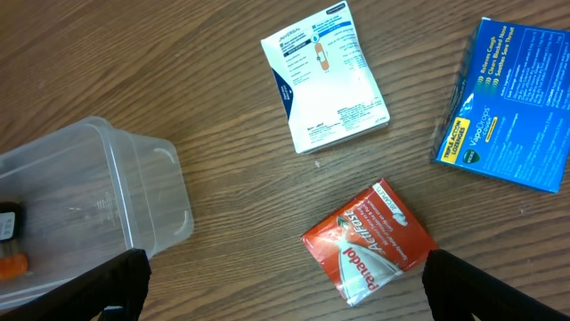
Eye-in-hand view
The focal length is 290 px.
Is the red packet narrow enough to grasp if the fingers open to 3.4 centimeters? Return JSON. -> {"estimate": false}
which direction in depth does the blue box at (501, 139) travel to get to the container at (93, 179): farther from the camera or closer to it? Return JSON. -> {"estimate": "farther"}
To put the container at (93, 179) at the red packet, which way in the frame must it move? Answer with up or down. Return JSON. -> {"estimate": "down"}
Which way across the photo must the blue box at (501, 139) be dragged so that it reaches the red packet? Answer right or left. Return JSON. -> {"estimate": "left"}
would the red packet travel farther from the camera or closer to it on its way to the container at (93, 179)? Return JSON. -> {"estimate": "farther"}
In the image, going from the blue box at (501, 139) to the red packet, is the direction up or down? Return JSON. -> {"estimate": "down"}
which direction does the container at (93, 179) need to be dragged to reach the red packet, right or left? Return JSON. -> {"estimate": "right"}
